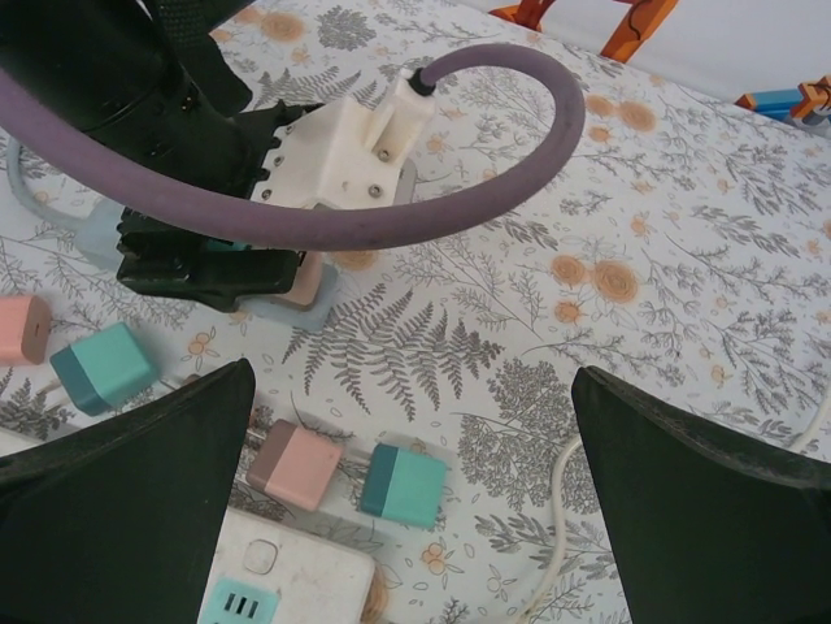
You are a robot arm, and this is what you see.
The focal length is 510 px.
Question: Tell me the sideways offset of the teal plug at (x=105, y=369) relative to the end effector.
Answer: Left 186 mm

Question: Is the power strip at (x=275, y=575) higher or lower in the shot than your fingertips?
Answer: Lower

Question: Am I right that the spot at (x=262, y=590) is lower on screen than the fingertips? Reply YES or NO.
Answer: YES

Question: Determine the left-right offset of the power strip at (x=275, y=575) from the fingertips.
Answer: Left 74 mm

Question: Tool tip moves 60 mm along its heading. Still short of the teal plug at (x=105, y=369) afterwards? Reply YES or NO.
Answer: YES

